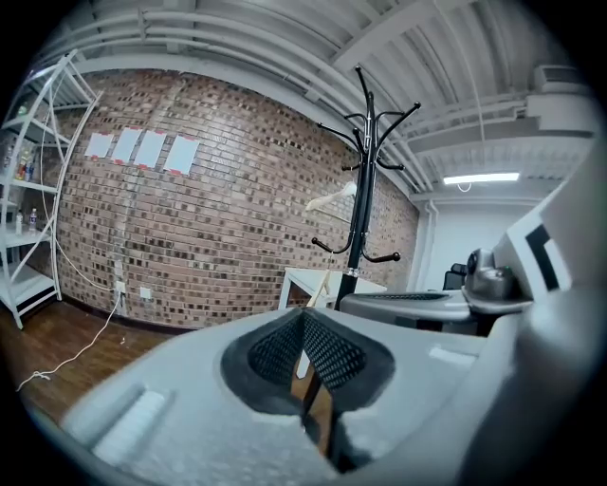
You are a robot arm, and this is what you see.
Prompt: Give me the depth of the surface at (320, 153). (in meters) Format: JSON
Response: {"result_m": 1.39}

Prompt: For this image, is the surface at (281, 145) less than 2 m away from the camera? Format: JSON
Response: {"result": true}

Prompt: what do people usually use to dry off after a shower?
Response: a towel

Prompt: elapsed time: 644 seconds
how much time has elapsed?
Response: 644 seconds have elapsed.

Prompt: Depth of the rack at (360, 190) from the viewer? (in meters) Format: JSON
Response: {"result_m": 0.41}

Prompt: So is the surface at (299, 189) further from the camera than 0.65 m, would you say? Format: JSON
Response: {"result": true}

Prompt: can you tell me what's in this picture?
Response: a fisheye view from a robot's gripper of a room with a brick wall, a coat stand, a white shelf on the left and pipes along the ceiling.

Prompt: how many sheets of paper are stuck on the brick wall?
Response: four

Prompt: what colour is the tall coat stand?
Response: black

